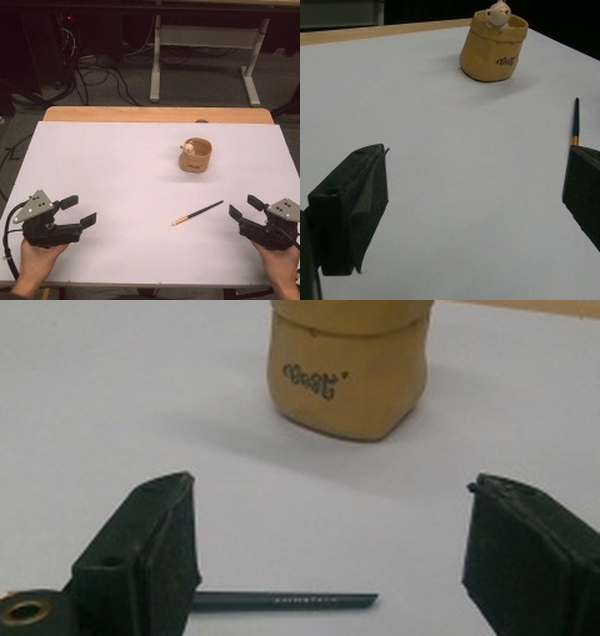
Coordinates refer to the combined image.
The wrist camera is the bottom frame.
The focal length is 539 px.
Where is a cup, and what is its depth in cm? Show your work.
Position in the image: (349, 338)
Edges: (271, 336), (424, 345)
Size in the image = sqrt((424 - 271)^2 + (345 - 336)^2) = 153 px
Actual size ≈ 7.4 cm
Depth = focal length * actual size / size in the image = 539 * 7.4 / 153 = 26.1 cm
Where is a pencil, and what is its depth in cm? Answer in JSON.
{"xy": [287, 602], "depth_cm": 19.9}
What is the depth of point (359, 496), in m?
0.247
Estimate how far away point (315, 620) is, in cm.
19.6
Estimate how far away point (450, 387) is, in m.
0.313
